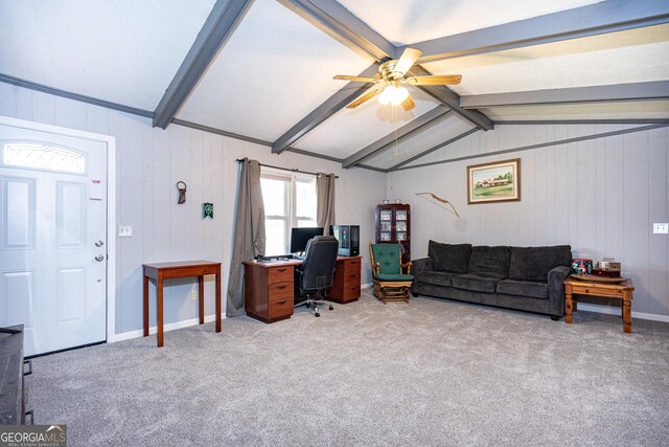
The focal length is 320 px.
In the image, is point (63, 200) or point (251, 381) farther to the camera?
point (63, 200)

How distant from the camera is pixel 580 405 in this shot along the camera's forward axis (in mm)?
2117

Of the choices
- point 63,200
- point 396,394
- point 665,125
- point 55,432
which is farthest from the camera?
point 665,125

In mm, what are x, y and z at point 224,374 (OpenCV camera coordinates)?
(-903, 1232, 2590)

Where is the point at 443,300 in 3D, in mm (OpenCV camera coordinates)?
(1767, 1251, 5117)

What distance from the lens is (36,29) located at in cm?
240

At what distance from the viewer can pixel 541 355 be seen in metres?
2.94

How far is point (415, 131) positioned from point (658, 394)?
4.02m

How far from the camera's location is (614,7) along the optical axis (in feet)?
7.23

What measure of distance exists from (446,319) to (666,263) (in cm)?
277

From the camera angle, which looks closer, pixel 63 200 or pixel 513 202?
pixel 63 200

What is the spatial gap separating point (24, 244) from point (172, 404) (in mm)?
2144

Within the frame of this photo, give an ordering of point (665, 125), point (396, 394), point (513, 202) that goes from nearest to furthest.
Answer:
point (396, 394)
point (665, 125)
point (513, 202)

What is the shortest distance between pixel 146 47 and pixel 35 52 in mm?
867

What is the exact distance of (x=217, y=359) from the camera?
9.45 feet

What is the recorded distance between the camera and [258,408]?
2.10 m

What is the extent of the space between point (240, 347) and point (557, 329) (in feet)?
11.7

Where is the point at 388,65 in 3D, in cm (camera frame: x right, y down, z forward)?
(49, -143, 286)

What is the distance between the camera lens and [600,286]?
363 cm

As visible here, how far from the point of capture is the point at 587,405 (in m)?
2.11

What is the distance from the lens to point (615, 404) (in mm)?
2119

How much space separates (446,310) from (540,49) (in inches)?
129

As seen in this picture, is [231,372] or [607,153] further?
[607,153]
